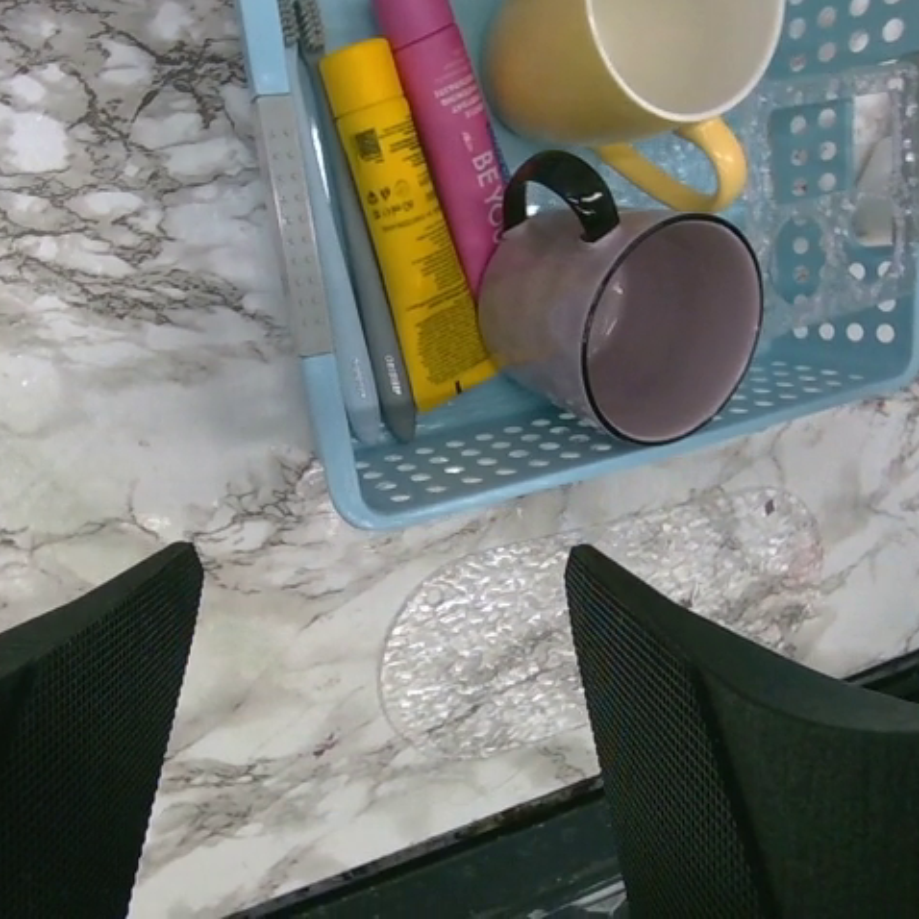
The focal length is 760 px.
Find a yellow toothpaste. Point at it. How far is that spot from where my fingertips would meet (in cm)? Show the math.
Where the fingertips would meet: at (381, 562), depth ≈ 14.9 cm
Yellow toothpaste: at (420, 266), depth ≈ 31.4 cm
Forward = object depth − fingertip depth = 31.4 − 14.9 = 16.5 cm
Right of the fingertips ≈ 0.8 cm
Down from the fingertips ≈ -10.2 cm
Straight-line distance = √(forward² + right² + down²) = √(16.5² + 0.8² + (-10.2)²) = 19.4 cm
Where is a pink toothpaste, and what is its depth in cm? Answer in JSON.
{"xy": [420, 25], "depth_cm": 28.6}
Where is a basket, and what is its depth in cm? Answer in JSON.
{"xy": [846, 304], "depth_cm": 32.8}
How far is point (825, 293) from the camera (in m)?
0.323
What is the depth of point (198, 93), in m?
0.292
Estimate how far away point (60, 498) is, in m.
0.303
